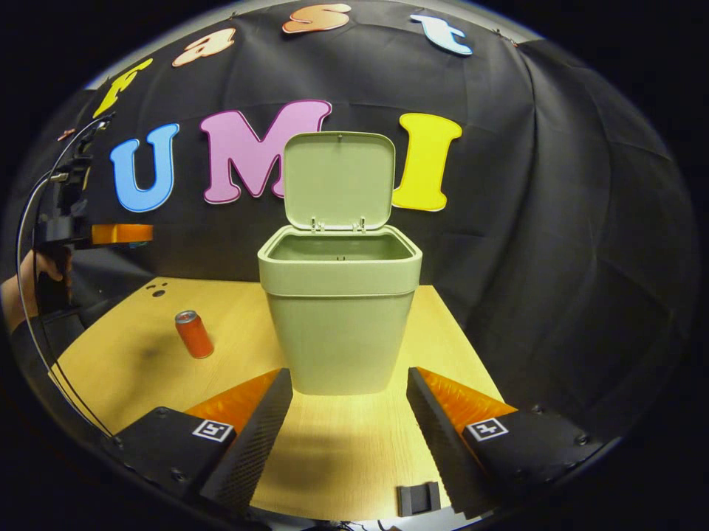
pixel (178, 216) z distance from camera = 585 millimeters
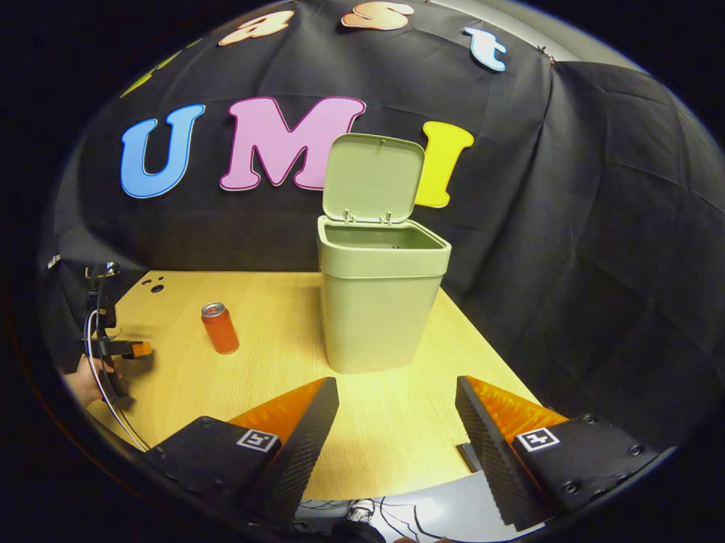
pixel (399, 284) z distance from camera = 374 millimeters
